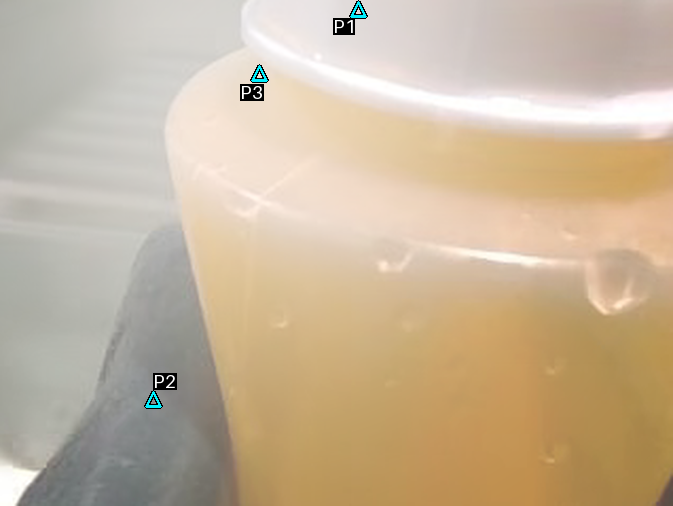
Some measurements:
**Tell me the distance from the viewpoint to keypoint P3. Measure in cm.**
Approximately 6.5 centimetres

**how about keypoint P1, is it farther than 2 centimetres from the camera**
Yes

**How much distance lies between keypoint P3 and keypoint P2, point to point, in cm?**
Approximately 2.6 centimetres

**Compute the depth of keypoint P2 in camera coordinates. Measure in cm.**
Approximately 6.2 centimetres

